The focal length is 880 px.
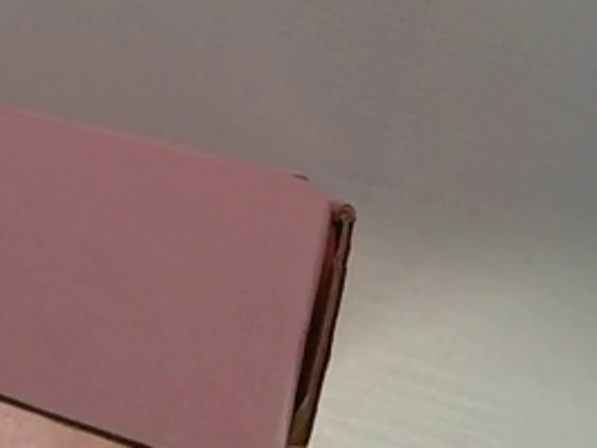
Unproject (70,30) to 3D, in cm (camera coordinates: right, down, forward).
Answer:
(-5.3, -4.5, 20.0)

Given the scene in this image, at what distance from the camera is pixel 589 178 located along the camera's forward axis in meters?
0.19

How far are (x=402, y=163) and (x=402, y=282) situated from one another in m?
0.03

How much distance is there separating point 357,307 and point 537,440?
0.156 feet

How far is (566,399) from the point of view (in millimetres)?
194

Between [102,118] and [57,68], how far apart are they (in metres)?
0.02

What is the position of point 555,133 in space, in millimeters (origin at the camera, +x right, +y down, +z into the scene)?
(56, -20, 194)

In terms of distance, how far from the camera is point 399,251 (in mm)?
196

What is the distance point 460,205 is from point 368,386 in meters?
0.04

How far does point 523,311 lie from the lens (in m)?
0.19

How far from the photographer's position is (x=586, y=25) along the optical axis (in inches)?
7.62

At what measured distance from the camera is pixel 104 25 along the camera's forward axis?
0.654 feet

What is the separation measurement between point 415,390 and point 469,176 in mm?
48

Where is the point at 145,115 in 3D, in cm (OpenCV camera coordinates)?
(-3.5, -2.5, 19.9)

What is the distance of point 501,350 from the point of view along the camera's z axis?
195 mm

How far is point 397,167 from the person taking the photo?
0.642 ft

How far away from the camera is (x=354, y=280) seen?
7.73 inches
